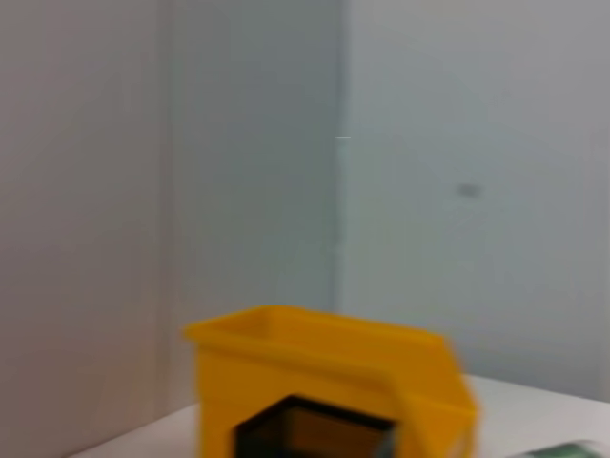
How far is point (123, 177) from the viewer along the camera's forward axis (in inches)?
23.26

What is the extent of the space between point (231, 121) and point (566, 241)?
0.510 m

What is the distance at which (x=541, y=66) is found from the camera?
33.47 inches

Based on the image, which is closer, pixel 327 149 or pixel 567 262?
pixel 567 262

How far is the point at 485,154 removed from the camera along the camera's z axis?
2.862 ft

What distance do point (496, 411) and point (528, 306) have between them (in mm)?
218

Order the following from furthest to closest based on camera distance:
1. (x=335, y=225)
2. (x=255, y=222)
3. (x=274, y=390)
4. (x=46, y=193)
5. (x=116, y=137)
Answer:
(x=335, y=225) > (x=255, y=222) > (x=116, y=137) > (x=46, y=193) > (x=274, y=390)

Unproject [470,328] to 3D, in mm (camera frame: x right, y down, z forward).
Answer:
(261, 148, 890)

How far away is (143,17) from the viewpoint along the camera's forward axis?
0.624 meters

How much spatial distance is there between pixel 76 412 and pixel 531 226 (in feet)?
2.155

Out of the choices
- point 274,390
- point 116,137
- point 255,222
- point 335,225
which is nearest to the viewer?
point 274,390

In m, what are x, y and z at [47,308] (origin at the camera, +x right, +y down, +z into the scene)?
(-0.221, 0.068, 0.514)

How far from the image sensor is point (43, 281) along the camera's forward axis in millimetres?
510

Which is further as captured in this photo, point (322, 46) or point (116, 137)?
point (322, 46)

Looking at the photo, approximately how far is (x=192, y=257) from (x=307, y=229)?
280 mm

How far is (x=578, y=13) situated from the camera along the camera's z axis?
2.723 feet

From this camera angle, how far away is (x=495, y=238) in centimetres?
87.4

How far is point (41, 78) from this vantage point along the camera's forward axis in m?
0.509

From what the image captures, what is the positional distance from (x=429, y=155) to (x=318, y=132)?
0.624ft

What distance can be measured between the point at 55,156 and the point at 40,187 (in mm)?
32

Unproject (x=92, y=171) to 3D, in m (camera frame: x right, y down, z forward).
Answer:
(-0.195, -0.057, 0.554)

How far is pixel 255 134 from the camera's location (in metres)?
0.825
